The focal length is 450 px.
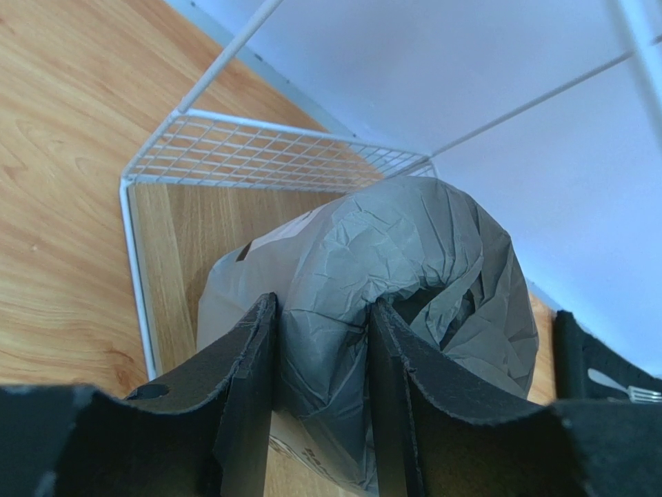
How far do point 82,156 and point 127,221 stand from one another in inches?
1.73

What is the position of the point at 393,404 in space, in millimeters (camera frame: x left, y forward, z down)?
(-14, 97, 34)

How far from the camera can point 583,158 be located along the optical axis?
16.24 inches

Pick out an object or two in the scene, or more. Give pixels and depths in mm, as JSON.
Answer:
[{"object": "grey paper towel roll", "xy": [418, 248], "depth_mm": 141}]

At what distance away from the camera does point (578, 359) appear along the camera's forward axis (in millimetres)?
551

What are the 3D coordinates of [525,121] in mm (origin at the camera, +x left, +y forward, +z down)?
(-168, 388, -109)

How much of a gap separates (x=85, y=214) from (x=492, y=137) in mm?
335

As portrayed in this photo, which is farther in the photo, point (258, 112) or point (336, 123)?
point (336, 123)

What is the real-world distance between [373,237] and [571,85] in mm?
307

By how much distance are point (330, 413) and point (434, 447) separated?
0.058 m

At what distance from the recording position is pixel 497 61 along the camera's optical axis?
1.124 feet

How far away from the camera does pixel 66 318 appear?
0.708ft

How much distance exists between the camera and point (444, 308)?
0.467ft

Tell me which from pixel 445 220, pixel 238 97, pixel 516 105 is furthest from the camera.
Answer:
pixel 516 105

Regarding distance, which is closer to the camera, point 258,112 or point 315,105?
point 258,112

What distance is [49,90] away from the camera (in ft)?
0.795

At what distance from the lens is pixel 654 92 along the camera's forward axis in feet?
0.255

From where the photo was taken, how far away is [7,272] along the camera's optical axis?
0.206 meters
